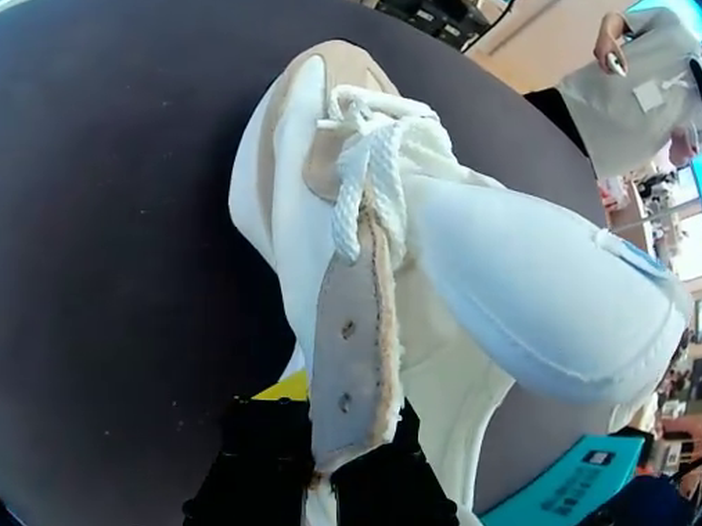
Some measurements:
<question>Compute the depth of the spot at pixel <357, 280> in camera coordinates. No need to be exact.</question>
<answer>about 78 mm</answer>
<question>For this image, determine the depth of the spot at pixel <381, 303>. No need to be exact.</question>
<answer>about 72 mm</answer>
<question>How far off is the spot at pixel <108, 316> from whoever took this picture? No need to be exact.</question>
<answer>about 127 mm</answer>
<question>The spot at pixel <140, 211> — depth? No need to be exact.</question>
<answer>about 147 mm</answer>
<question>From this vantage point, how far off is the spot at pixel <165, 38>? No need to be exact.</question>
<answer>about 168 mm</answer>
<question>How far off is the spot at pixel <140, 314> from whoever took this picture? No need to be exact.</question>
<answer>about 137 mm</answer>
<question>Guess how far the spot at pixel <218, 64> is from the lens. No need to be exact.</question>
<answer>about 187 mm</answer>
